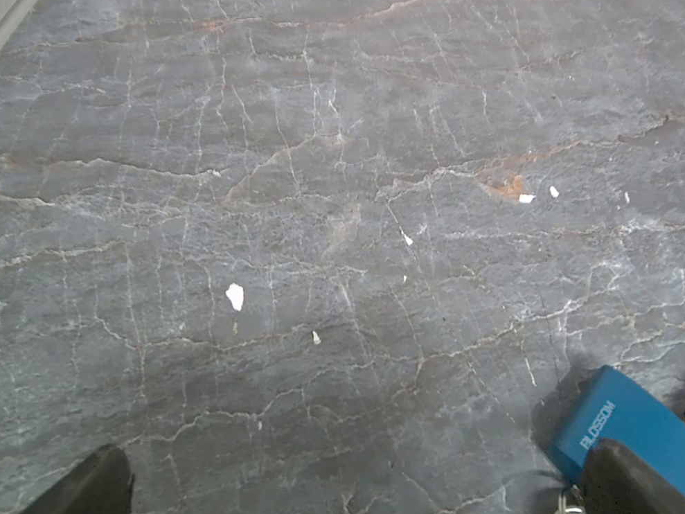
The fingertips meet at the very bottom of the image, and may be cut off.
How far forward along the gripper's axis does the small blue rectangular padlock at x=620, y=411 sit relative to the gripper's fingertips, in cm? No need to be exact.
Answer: 4 centimeters.
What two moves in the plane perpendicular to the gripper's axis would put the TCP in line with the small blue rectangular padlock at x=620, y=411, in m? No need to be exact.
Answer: Right: 0.08 meters, down: 0.03 meters.
